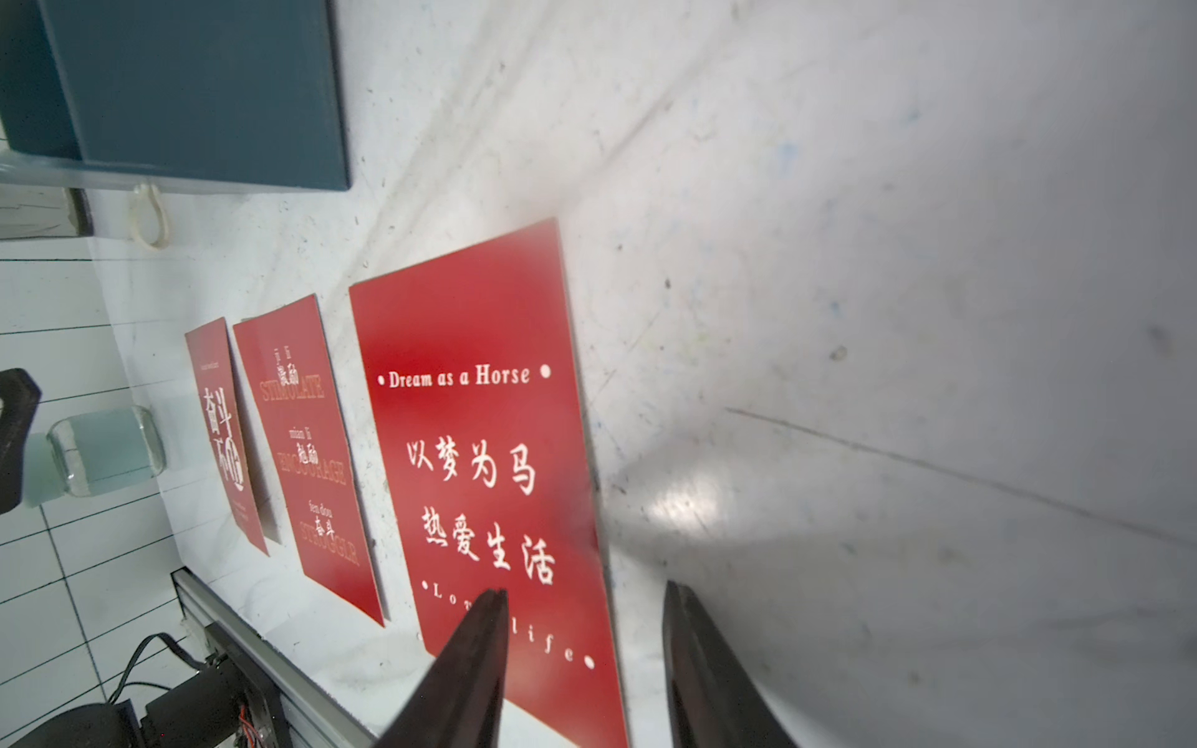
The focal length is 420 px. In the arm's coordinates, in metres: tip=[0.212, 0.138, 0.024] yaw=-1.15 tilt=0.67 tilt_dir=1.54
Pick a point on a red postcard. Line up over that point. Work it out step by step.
Red postcard: pixel (280, 338)
Going straight down, the gripper lands at: (613, 584)
Gap right in the picture ≈ -0.185 m
Gap up in the picture ≈ 0.044 m
Picture right, in the arm's axes = (cos(yaw), sin(yaw)) = (cos(-1.15), sin(-1.15)) = (0.408, -0.913)
Picture up, in the arm's axes = (-sin(yaw), cos(yaw)) = (0.913, 0.408)
Move = gap right * picture right + gap up * picture up = -0.185 * (0.408, -0.913) + 0.044 * (0.913, 0.408) = (-0.035, 0.187) m
Target = tip + move = (0.212, 0.138) + (-0.035, 0.187) = (0.177, 0.325) m
Distance to move = sqrt((-0.035)^2 + 0.187^2) = 0.190 m
Lined up to begin with (within 0.02 m)? 0.190 >= 0.02, so no
